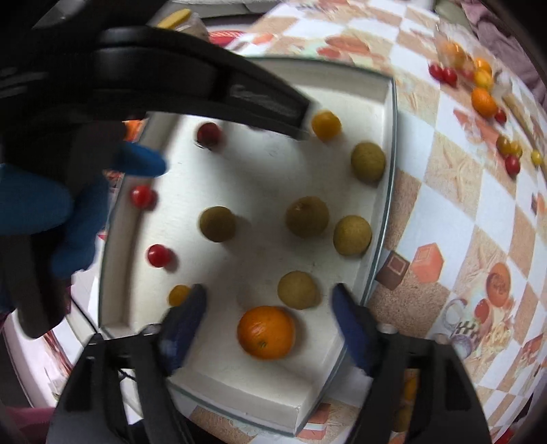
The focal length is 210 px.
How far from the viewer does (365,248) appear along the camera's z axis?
13.2 centimetres

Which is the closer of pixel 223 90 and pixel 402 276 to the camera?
pixel 223 90

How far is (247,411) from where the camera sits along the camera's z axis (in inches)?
4.86

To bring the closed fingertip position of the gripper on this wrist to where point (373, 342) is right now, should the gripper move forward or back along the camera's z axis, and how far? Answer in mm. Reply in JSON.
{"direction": "back", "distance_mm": 61}

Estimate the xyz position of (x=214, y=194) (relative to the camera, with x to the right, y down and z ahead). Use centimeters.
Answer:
(-4.4, -3.1, 16.3)

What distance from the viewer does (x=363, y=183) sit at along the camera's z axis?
0.140 meters

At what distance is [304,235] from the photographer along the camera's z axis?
0.426ft

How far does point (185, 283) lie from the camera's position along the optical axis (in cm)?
16.3

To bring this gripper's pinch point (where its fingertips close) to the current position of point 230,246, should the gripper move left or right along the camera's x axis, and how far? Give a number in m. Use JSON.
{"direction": "left", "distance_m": 0.030}

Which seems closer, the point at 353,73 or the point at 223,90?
the point at 223,90

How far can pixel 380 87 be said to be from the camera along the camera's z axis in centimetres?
12.6

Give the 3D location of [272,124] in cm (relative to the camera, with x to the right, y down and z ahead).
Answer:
(0.2, -4.1, 7.1)

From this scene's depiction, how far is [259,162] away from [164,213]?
97 mm

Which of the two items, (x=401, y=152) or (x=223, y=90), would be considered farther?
(x=401, y=152)

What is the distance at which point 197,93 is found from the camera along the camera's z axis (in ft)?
0.143

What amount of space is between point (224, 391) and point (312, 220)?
16.0 centimetres

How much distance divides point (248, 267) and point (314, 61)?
6.98 inches

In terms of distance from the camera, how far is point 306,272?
0.471ft

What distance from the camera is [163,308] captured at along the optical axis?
167 millimetres

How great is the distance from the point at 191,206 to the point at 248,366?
0.141 m

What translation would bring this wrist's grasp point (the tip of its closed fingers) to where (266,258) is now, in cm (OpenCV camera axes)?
(-0.2, -1.8, 2.1)

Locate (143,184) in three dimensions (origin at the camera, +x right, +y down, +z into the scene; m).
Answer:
(-0.123, -0.048, 0.176)

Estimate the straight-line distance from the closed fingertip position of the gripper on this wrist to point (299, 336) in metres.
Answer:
0.047

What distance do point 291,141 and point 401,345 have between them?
6.02 inches

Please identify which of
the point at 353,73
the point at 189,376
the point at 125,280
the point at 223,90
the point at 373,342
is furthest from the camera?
the point at 125,280

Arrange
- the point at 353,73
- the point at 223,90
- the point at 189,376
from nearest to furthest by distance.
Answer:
the point at 223,90
the point at 353,73
the point at 189,376

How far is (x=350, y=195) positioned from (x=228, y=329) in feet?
0.450
